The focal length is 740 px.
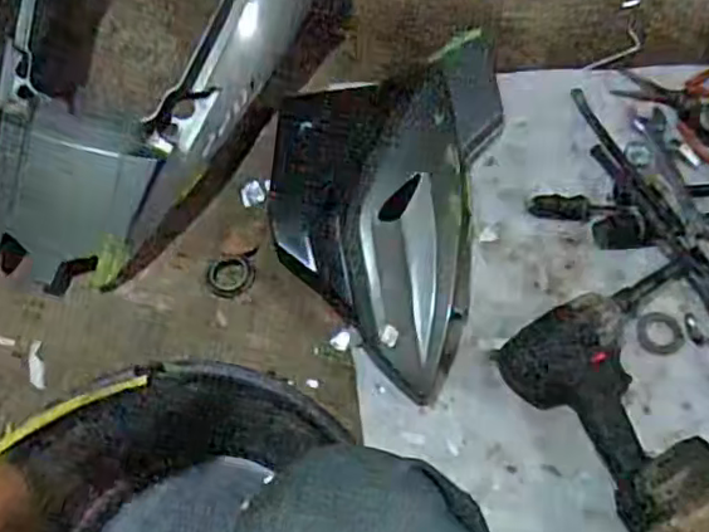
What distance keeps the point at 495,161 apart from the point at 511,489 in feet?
1.16

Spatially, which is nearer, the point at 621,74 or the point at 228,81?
the point at 228,81

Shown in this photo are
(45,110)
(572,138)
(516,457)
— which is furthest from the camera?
(572,138)

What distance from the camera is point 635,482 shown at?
62.6 cm

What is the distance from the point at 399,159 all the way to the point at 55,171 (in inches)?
13.78

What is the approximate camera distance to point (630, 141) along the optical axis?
828 mm

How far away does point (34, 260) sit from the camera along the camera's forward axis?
2.440ft

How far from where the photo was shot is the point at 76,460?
50.4cm

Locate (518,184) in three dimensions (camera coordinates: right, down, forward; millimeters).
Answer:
(181, -90, 812)

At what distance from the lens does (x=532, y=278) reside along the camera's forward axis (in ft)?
2.55

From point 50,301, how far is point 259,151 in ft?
0.86

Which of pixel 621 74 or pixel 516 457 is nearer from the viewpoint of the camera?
pixel 516 457

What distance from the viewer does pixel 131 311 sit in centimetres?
73.0

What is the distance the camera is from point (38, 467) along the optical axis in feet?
1.60

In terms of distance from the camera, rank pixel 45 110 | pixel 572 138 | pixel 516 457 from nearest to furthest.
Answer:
pixel 516 457, pixel 45 110, pixel 572 138

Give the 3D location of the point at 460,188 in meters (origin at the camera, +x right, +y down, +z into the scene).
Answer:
(0.110, -0.081, 0.765)

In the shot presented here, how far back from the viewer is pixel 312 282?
2.438 feet

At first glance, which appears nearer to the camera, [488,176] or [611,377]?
[611,377]

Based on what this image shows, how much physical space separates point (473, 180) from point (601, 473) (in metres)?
0.33

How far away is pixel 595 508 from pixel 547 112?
43.5 cm

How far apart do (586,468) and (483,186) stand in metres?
0.31

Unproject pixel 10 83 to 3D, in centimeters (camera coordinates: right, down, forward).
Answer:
(-35.0, -18.6, 75.2)

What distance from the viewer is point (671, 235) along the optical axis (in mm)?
766
